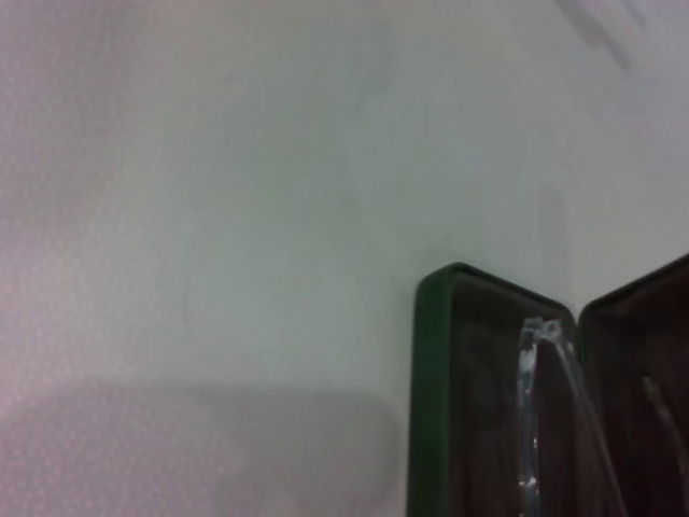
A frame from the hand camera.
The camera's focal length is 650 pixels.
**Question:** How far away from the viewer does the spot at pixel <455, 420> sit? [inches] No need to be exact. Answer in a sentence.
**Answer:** The distance between the lens and the spot at pixel <455, 420> is 8in.

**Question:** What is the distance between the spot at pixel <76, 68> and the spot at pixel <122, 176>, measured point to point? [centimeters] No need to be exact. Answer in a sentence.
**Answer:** A string stretched from the spot at pixel <76, 68> to the spot at pixel <122, 176> would measure 3cm.

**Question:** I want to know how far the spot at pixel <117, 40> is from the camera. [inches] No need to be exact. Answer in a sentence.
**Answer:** The spot at pixel <117, 40> sits 7in from the camera.

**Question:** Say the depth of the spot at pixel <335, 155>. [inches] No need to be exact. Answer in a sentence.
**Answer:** The range from the camera to the spot at pixel <335, 155> is 9in.

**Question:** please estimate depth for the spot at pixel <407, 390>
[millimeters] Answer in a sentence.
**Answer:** From where the picture was taken, the spot at pixel <407, 390> is about 205mm away.

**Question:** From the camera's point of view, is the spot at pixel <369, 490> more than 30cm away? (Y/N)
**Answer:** N

